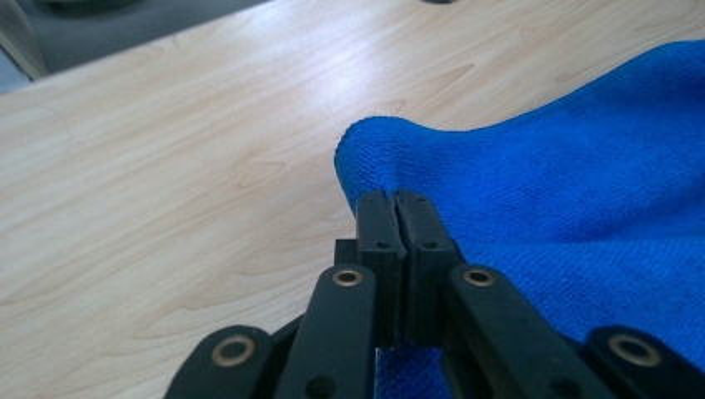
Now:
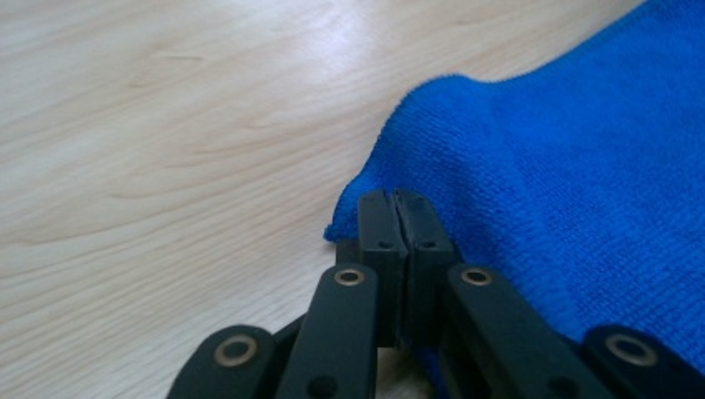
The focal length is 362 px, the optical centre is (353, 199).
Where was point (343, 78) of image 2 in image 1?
hidden
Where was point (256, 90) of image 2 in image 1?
[328, 189]
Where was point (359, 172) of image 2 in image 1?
hidden
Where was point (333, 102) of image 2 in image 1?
hidden
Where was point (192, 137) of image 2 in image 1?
[286, 227]
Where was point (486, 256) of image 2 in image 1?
hidden
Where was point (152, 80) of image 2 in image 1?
[251, 182]
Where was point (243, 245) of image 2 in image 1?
hidden
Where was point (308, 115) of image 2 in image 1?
hidden
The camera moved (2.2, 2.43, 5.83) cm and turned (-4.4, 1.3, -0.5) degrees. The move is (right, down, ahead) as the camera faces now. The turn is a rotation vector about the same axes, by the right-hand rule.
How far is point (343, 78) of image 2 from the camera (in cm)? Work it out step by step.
Same point in image 1: hidden, so can't triangulate
Depth by eye ≈ 15.9 cm
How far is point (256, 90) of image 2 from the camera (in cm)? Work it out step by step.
Same point in image 1: (328, 189)
Lens distortion: small
Without the rotation = (328, 189) rotated by (4.4, -1.3, 0.5) degrees = (320, 161)
Disparity in y = 161 - 90 = 71 px
Pixels from centre = 161 - 199 = -38 px
Depth = (focal length × move down - pixels from centre × move ahead) / disparity = (362 × 2.43 - (-38) × 5.83) / 71 = (879.66 - (-221.54)) / 71 = 1101.2 / 71 = 15.5 cm
